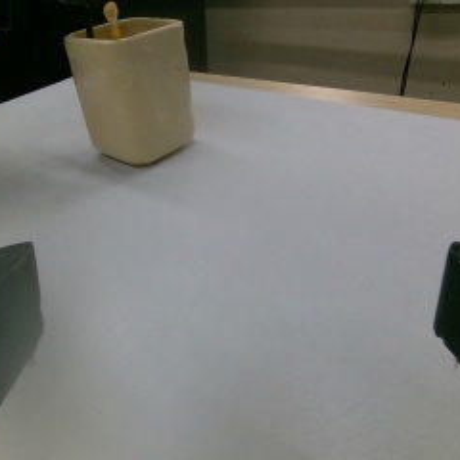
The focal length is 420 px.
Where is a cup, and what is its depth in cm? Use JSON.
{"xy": [129, 69], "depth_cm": 32.4}
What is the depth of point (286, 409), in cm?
17.6
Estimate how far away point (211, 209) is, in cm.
30.9
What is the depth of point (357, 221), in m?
0.278
